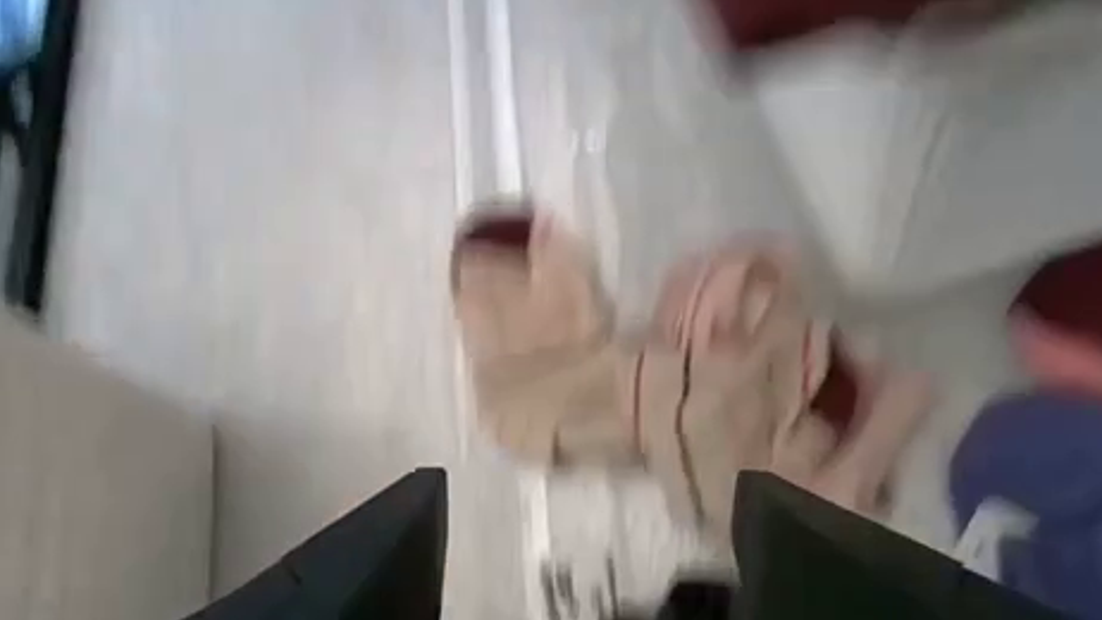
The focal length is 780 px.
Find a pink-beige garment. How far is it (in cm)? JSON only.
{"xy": [678, 399], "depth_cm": 31.4}
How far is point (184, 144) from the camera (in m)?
0.509
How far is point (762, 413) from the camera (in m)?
0.305
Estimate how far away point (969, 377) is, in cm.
32.4
